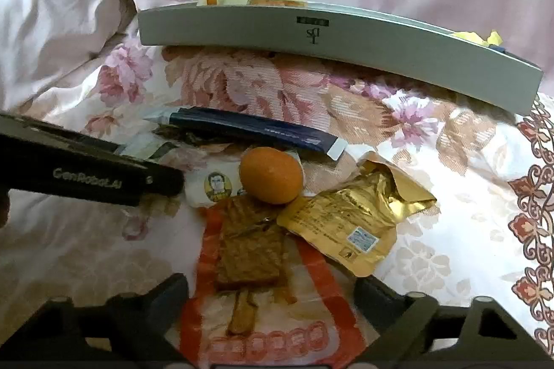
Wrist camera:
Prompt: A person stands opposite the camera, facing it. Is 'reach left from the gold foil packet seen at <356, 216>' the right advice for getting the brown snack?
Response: No.

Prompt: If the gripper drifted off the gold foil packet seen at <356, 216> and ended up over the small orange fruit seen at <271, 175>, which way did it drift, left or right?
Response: Left.

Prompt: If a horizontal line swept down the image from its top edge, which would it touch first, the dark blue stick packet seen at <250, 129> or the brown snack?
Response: The dark blue stick packet.

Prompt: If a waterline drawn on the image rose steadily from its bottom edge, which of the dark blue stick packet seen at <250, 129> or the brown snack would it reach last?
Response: The dark blue stick packet.

